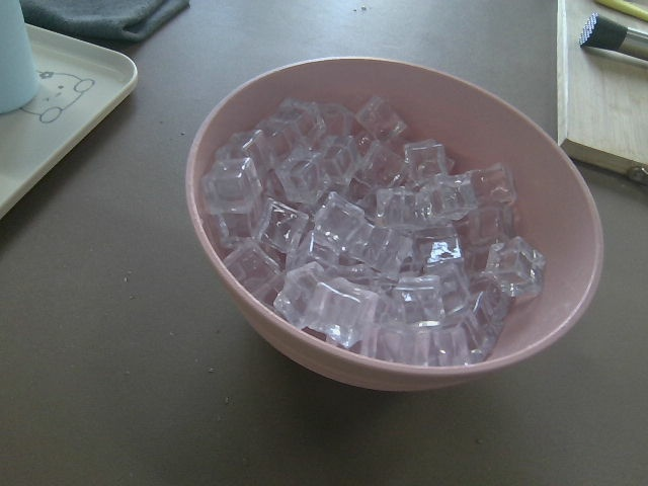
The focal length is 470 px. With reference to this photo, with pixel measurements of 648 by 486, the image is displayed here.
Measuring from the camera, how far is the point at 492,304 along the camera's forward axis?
0.240 m

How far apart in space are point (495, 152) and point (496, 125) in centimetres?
1.6

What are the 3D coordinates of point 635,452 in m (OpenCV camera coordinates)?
(0.174, 0.116, 0.262)

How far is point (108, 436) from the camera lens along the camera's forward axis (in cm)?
23.2

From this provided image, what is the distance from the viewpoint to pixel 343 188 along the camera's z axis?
0.284 metres

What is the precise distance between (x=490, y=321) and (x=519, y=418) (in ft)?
0.242

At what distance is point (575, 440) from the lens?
0.858 feet

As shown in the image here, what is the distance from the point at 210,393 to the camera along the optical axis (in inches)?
9.88

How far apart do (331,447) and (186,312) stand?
11.2 cm

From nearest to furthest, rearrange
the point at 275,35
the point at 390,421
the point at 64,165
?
the point at 390,421 → the point at 64,165 → the point at 275,35

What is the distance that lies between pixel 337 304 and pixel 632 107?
397 mm

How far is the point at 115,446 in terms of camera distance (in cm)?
23.0

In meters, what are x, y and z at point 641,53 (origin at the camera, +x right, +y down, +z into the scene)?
(0.326, -0.199, 0.481)

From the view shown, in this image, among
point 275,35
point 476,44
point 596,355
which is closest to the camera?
point 596,355

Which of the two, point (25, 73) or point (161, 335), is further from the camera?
point (25, 73)

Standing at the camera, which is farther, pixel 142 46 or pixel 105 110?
pixel 142 46

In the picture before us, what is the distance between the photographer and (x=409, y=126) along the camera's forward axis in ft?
1.021

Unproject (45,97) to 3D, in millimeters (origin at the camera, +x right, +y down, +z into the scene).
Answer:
(-219, -116, 368)

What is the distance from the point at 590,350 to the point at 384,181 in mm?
169

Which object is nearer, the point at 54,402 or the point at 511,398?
the point at 54,402

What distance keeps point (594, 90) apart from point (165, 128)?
39.9 cm

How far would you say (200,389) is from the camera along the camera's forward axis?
252mm

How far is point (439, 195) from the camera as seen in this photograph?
0.279 metres
